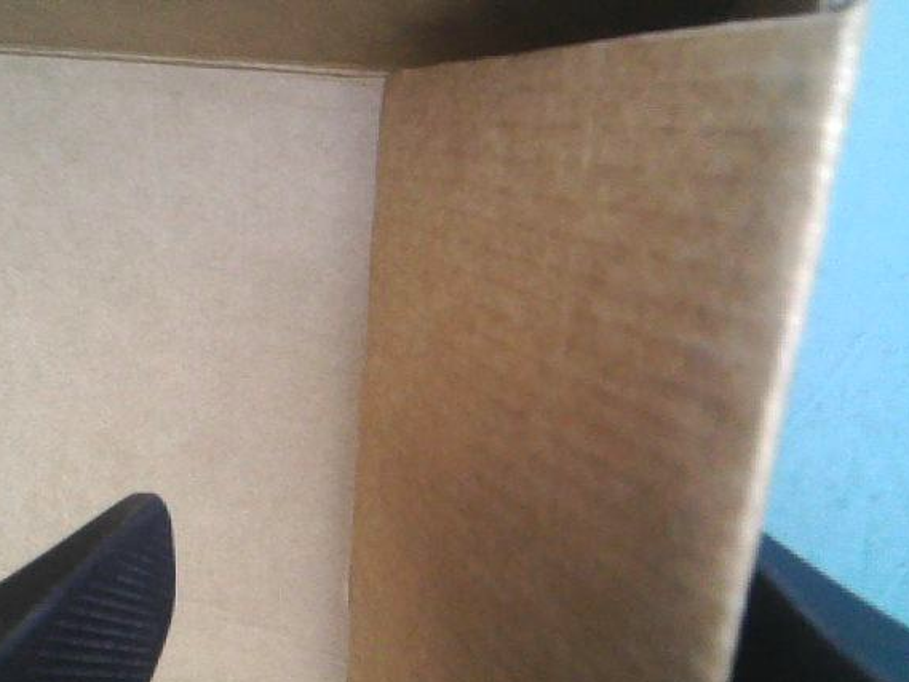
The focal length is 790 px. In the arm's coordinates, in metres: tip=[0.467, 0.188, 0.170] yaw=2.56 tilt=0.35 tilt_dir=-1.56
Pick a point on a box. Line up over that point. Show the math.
Box: pixel (154, 211)
Going straight down, the gripper lands at: (484, 450)
Offset right in the image ≈ -0.088 m
Offset up in the image ≈ 0.059 m
Image right, in the arm's axes = (cos(yaw), sin(yaw)) = (cos(2.56), sin(2.56)) = (-0.836, 0.549)
Image up, in the arm's axes = (-sin(yaw), cos(yaw)) = (-0.549, -0.836)
Move = offset right × image right + offset up × image up = -0.088 × (-0.836, 0.549) + 0.059 × (-0.549, -0.836) = (0.041, -0.098) m
New position = tip + move = (0.467, 0.188) + (0.041, -0.098) = (0.508, 0.090) m
Length of the move = √(0.041² + (-0.098)²) = 0.106 m
Lined up already (within 0.02 m)? 0.106 ≥ 0.02, so no
